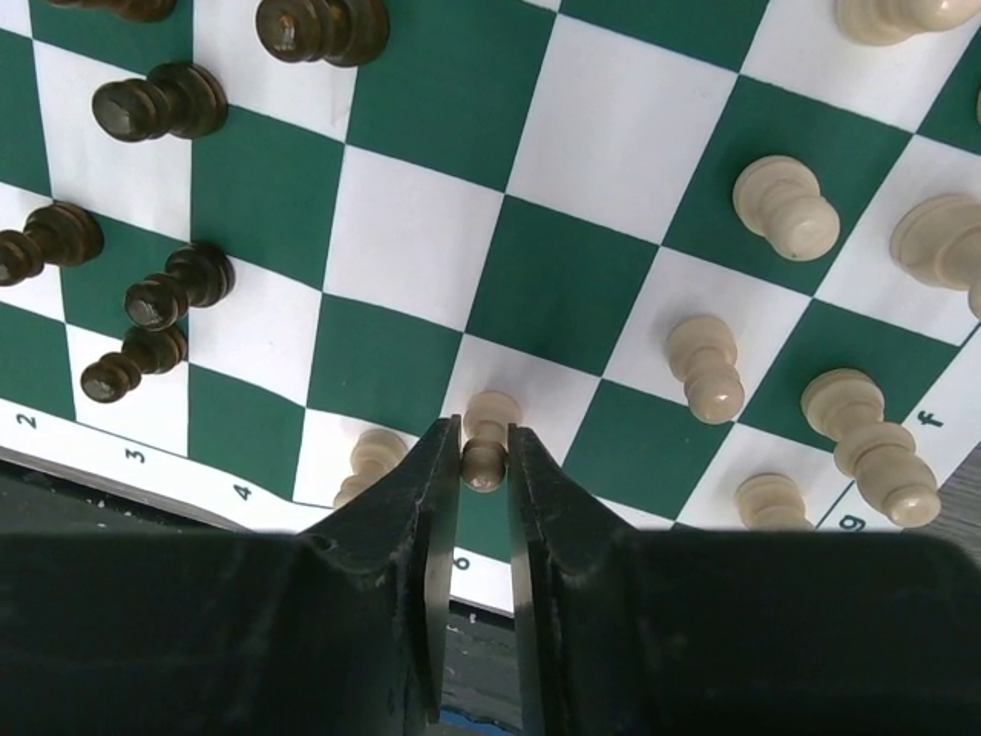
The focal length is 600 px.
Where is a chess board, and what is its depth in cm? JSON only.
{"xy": [488, 207], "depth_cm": 13.6}
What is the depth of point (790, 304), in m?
0.14
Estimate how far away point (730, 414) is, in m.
0.12
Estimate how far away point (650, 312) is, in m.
0.14
